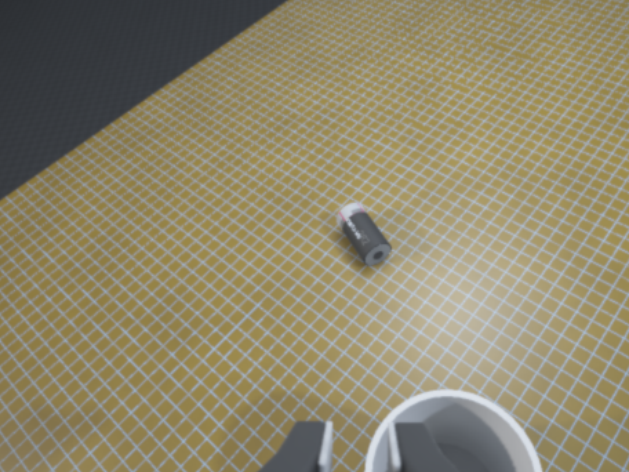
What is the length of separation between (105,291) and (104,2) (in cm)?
212.4

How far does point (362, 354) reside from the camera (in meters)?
0.343

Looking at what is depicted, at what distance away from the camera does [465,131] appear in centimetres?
45.9

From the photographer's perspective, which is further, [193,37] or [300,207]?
[193,37]

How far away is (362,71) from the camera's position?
1.785 ft

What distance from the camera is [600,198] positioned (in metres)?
0.385

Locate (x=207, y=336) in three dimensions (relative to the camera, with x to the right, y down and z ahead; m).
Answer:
(-0.083, 0.079, 0.378)

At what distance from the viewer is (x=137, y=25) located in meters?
1.985

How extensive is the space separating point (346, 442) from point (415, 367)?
0.071 m

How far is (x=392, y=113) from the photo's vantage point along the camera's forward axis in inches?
19.41

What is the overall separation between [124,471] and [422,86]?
446 mm

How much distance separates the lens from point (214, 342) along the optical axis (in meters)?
0.373

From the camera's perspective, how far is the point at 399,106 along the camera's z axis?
0.498m

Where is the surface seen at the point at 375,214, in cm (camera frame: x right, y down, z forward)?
(5.6, -1.9, 41.9)

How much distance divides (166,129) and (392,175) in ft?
0.856
